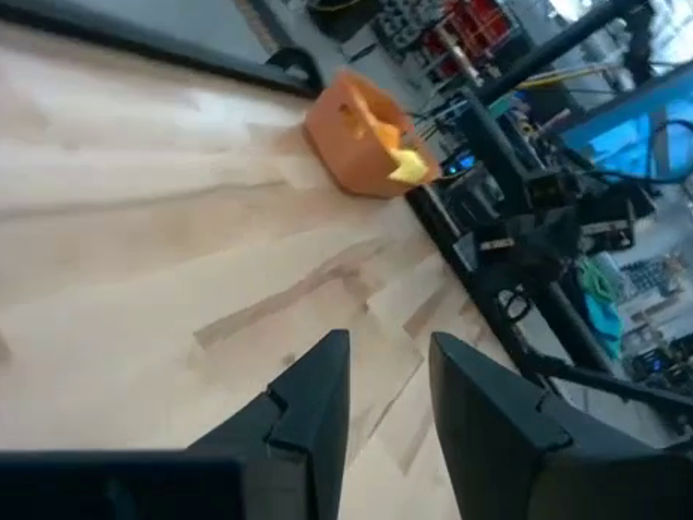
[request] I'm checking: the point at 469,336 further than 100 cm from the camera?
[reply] no
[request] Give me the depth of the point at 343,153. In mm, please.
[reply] approx. 490 mm
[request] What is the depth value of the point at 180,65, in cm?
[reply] approx. 37 cm
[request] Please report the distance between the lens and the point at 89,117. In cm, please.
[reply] approx. 28 cm
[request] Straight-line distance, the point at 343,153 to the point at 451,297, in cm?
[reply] approx. 19 cm
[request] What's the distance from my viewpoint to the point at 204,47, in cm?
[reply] approx. 40 cm
